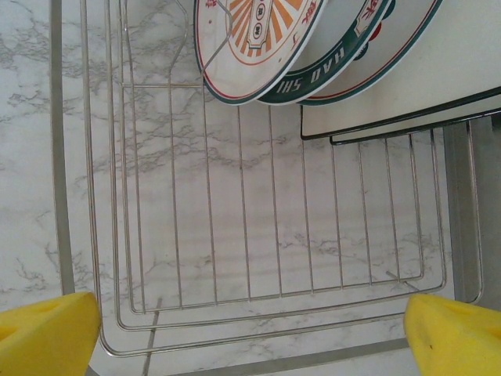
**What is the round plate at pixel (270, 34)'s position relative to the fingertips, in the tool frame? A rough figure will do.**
1 cm to the right, 8 cm up, 17 cm forward

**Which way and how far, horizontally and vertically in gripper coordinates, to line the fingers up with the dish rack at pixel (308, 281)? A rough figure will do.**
6 cm to the right, 14 cm down

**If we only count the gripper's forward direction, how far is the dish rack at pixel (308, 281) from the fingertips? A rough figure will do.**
18 cm

